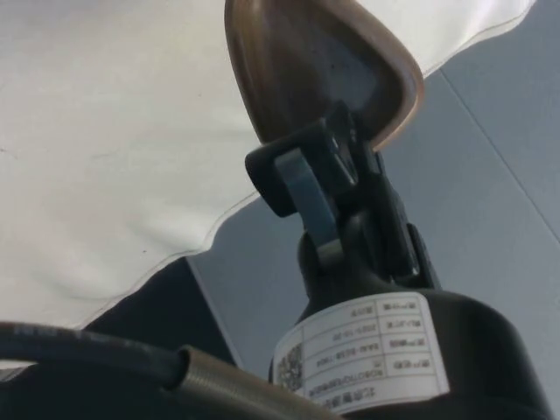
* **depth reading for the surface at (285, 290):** 1380 millimeters
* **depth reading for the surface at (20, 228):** 449 millimeters
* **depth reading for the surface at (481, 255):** 1194 millimeters
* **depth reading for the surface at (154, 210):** 545 millimeters
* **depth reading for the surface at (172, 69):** 354 millimeters
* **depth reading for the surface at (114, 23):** 293 millimeters
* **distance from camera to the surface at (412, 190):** 1244 millimeters
